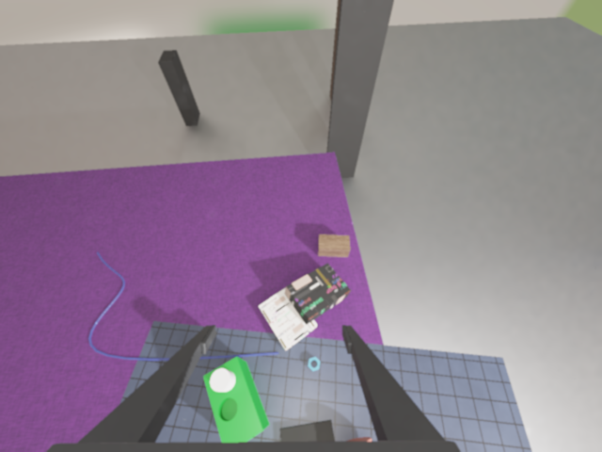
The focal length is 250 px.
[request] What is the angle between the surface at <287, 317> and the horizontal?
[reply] 0 deg
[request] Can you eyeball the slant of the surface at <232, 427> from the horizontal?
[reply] 0 deg
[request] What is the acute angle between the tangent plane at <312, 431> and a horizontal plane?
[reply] 0 deg
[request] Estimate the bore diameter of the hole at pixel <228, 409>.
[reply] 3cm
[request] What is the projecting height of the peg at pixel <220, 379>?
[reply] 3cm
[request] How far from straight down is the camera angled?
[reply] 34 deg
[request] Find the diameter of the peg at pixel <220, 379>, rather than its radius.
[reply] 3cm
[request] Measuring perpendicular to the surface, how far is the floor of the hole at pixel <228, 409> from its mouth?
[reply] 2cm
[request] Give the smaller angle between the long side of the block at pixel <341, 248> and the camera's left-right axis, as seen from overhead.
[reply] 3 deg
